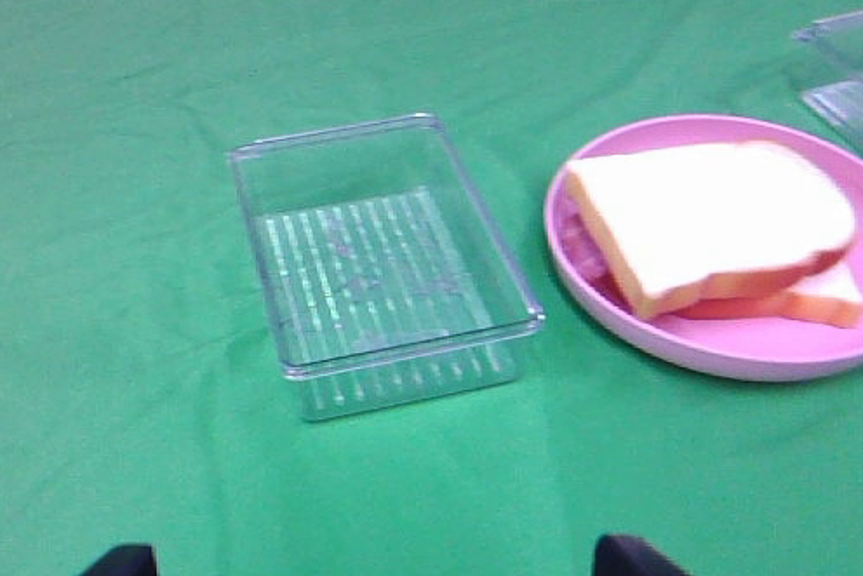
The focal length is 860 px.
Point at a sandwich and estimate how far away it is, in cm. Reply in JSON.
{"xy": [712, 227], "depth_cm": 46.1}
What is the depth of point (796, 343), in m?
0.47
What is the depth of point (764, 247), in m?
0.45
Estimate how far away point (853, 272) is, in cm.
49.1
